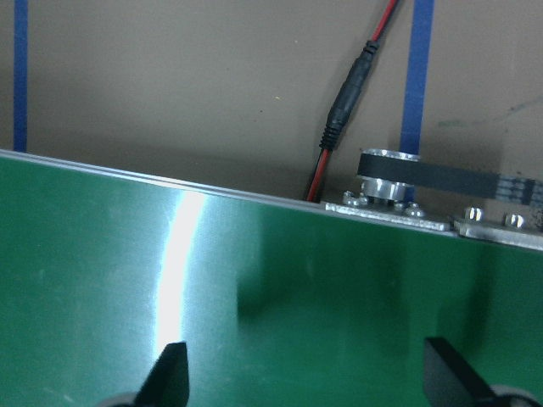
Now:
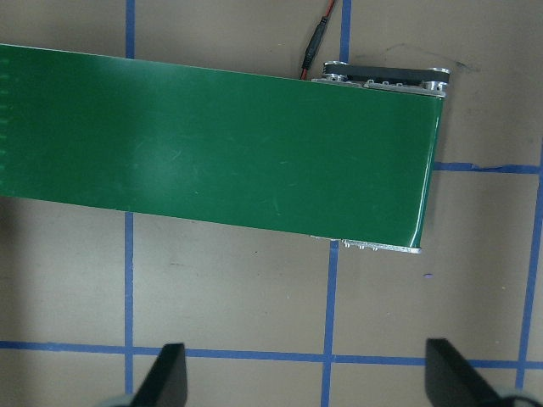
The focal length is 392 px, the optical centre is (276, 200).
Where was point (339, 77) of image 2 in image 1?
[392, 186]
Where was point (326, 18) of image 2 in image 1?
[375, 44]
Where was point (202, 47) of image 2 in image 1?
[136, 104]
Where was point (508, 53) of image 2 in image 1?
out of view
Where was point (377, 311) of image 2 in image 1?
out of view
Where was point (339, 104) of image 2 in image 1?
[389, 271]
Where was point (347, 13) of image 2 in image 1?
[422, 31]
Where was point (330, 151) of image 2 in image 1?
[362, 378]
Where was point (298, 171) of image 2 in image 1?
out of view
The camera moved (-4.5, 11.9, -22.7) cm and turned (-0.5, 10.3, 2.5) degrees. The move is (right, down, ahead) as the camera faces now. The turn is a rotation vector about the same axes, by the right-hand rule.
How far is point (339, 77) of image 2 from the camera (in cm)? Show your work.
In image 1: (392, 186)
Lens distortion: small
With the camera's turn undone = (392, 186) rotated by (0.5, -10.3, -2.5) degrees = (318, 180)
Parallax in y = 180 - 77 = 103 px
Pixels from centre = 180 - 200 = -20 px
Depth = (focal length * move down - pixels from centre * move ahead) / parallax = (392 * 11.9 - (-20) * (-22.7)) / 103 = (4664.8 - 454) / 103 = 4210.8 / 103 = 40.9 cm
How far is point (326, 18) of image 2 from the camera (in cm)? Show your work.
In image 1: (375, 44)
Lens distortion: small
With the camera's turn undone = (375, 44) rotated by (0.5, -10.3, -2.5) degrees = (296, 42)
Parallax in x = 296 - 326 = -30 px
Pixels from centre = 296 - 276 = 20 px
Depth = (focal length * move right - pixels from centre * move ahead) / parallax = (392 * (-4.5) - 20 * (-22.7)) / (-30) = (-1764 - (-454)) / (-30) = -1310 / (-30) = 43.7 cm
